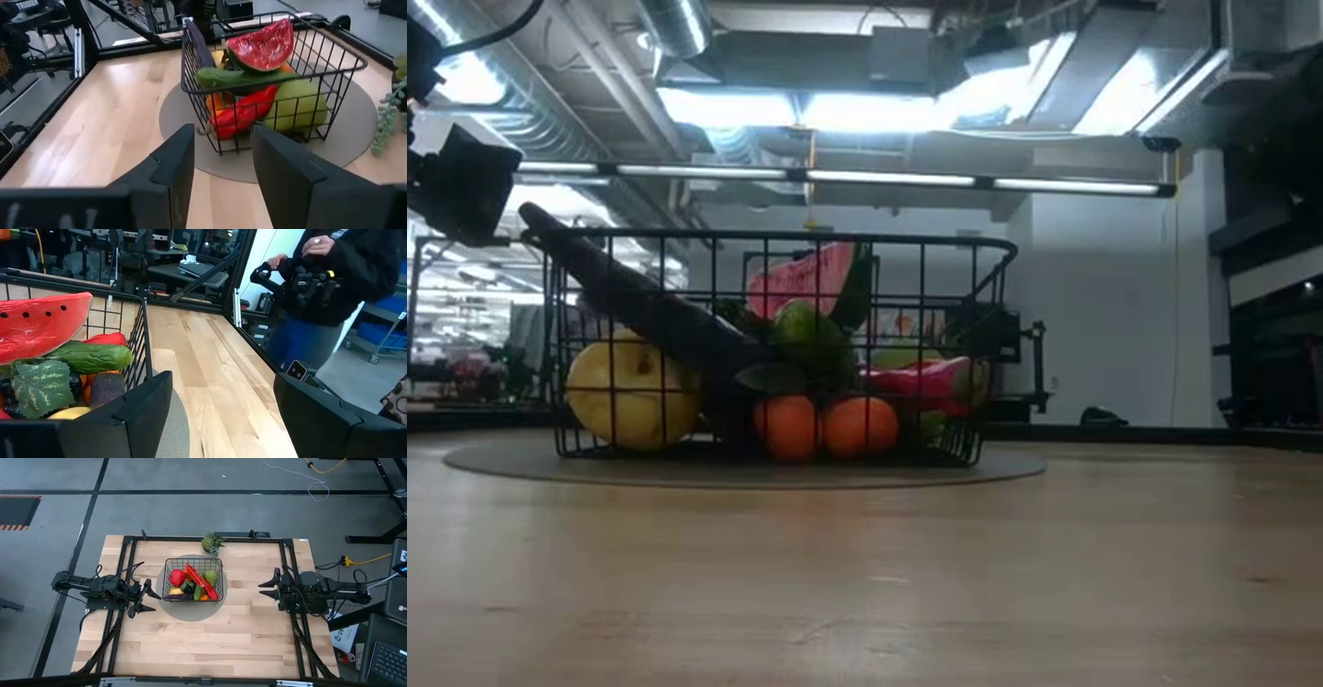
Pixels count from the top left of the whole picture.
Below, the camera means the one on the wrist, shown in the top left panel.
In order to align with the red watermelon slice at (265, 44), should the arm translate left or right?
Right, judging by the image.
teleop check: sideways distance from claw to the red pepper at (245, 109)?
Close to 5.0 centimeters to the right.
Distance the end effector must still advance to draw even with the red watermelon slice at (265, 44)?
Close to 29.7 centimeters.
